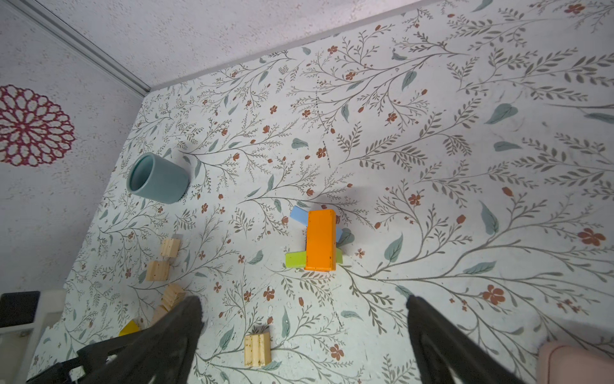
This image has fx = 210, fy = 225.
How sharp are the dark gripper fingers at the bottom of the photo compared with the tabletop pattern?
The gripper fingers look blurry, while the tabletop pattern is fairly sharp.

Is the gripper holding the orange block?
No, it isn't

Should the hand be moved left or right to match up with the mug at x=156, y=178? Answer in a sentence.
In this image, the mug at x=156, y=178 sits on the gripper's left.

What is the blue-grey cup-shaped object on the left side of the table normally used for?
Holding drinks

